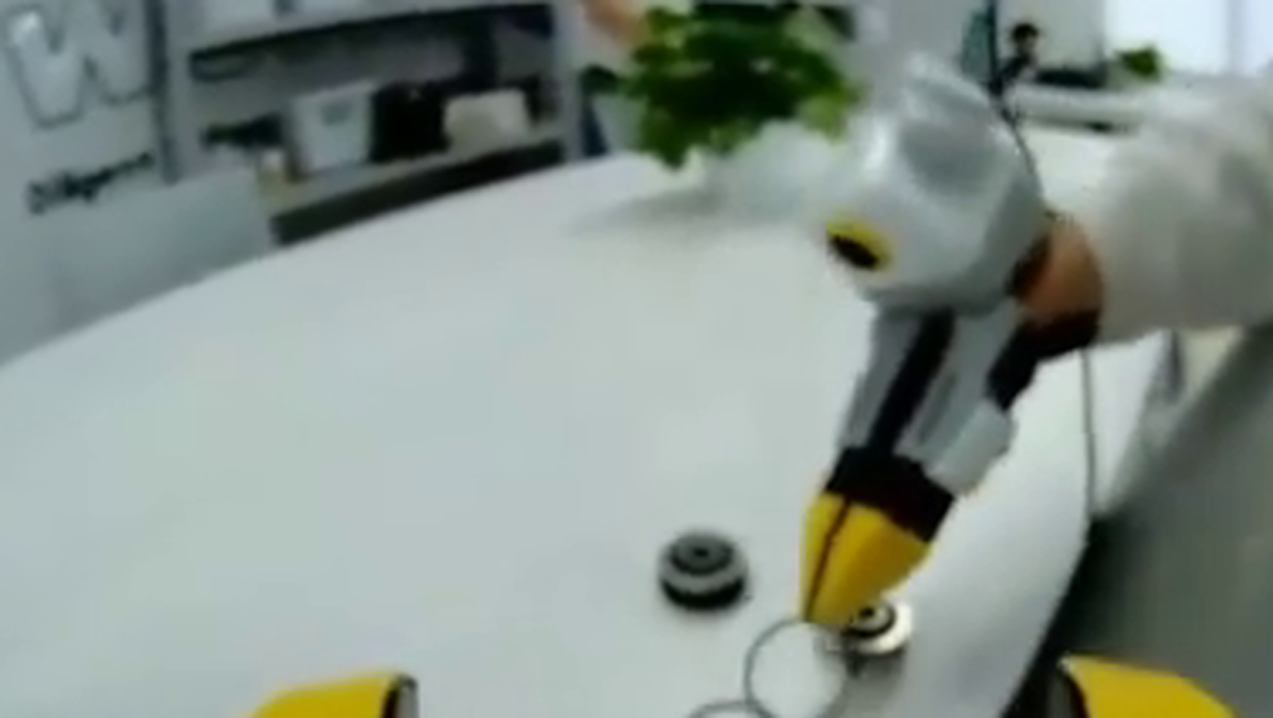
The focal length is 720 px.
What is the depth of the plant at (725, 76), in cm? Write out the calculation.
True span ≈ 29.1 cm
Endpoints: (624, 97), (830, 55)
Span in the image = √((830 - 624)² + (97 - 55)²) = 210 px
Distance = focal length · true span / span in the image = 720 · 29.1 / 210 = 99.8 cm
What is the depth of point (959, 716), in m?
0.256
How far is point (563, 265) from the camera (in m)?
0.836
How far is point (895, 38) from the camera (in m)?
4.947
